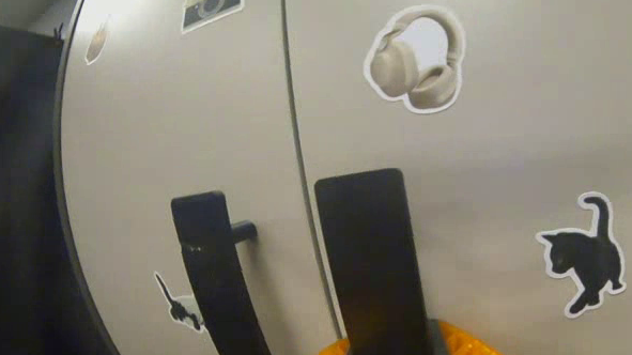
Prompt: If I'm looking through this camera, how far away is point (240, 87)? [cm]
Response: 16 centimeters.

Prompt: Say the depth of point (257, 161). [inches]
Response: 6 inches.

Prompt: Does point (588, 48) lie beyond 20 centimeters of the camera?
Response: No.

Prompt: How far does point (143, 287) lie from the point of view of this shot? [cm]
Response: 19 centimeters.

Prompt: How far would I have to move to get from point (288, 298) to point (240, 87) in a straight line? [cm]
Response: 12 centimeters.

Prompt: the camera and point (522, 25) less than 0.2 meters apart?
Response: Yes.

